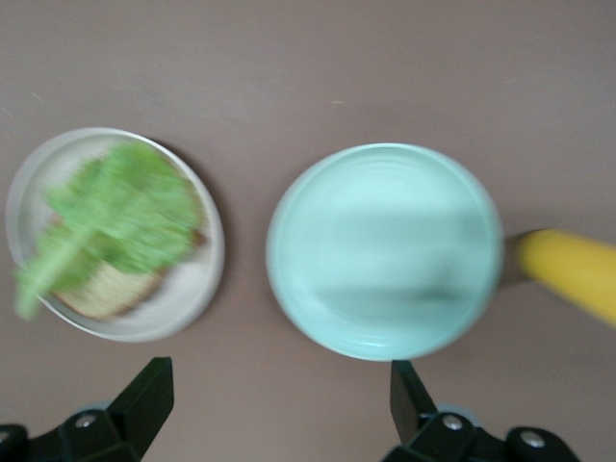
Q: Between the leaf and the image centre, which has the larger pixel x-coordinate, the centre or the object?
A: The centre
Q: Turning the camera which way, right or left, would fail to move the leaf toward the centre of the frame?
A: Right
